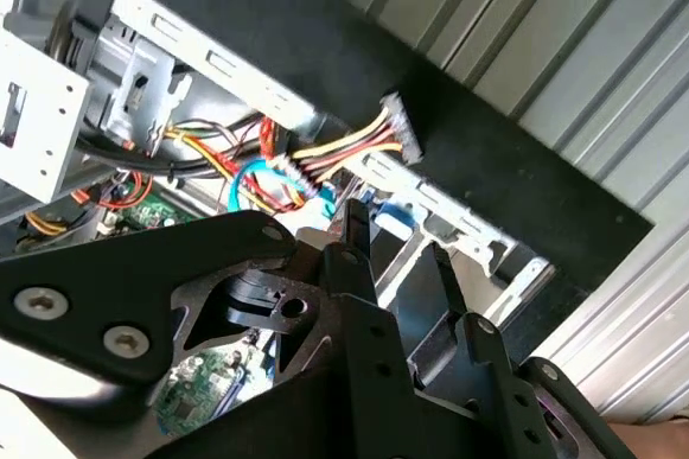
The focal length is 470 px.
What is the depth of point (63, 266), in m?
0.07
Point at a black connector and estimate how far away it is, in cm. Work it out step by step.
Location: (399, 120)
Opposite edges: (388, 94), (415, 163)
Apparent span = sqrt((415 - 388)**2 + (163 - 94)**2) = 74 px
Physical span ~ 2.4 cm
Distance = focal length * physical span / apparent span = 470 * 2.4 / 74 = 15.2 cm
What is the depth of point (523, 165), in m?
0.17
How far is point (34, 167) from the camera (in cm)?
20.1
